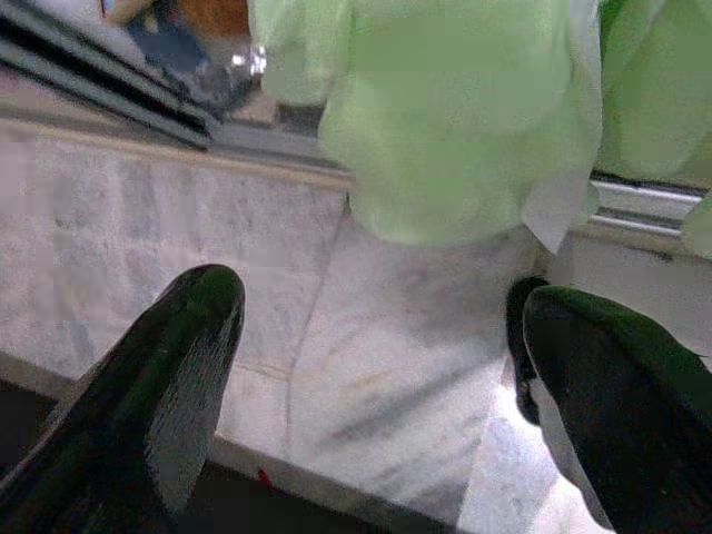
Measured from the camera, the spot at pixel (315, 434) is 71.3 cm away.
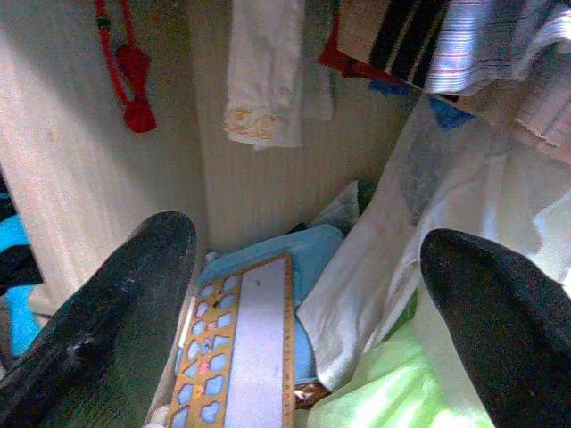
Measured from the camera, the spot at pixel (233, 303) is 63.1 cm away.
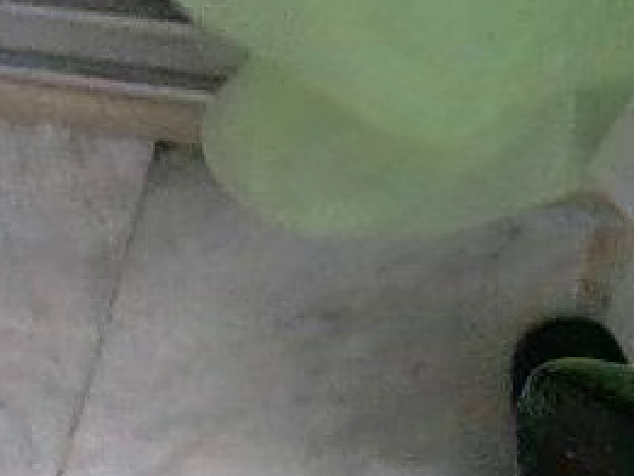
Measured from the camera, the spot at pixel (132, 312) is 65.4 cm away.
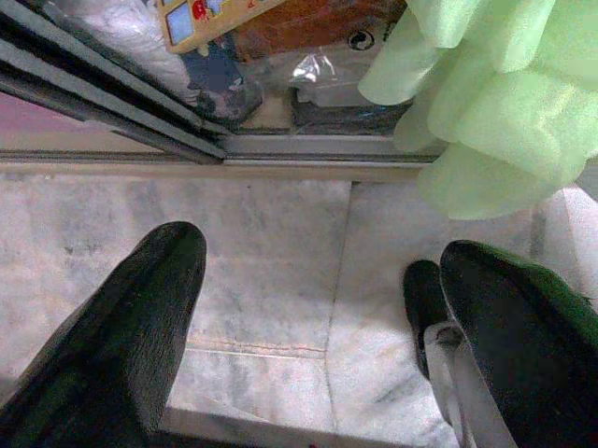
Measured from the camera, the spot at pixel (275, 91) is 50.9 cm away.
